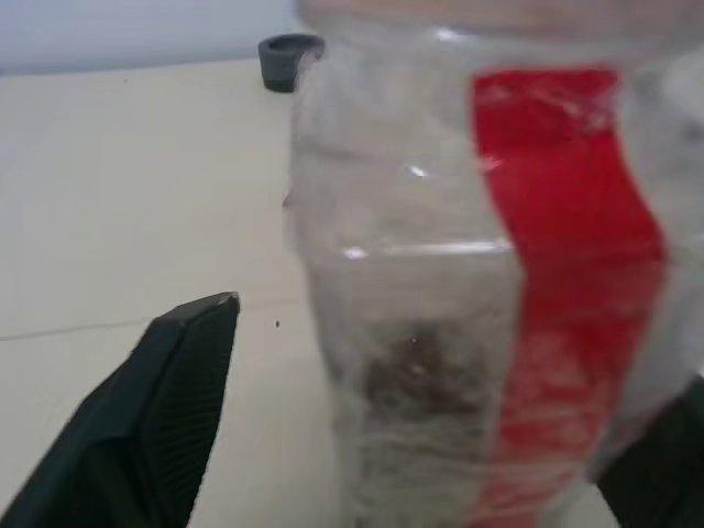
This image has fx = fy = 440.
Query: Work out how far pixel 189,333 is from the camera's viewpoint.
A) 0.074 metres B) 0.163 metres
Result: A) 0.074 metres
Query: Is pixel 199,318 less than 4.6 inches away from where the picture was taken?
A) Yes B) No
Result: A) Yes
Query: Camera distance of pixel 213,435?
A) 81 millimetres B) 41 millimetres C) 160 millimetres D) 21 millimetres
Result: A) 81 millimetres
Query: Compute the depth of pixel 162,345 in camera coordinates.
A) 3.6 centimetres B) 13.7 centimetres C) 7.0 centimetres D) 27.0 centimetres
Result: C) 7.0 centimetres
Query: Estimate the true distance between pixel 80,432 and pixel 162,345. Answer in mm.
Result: 16 millimetres
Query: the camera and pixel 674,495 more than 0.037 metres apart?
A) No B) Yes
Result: B) Yes
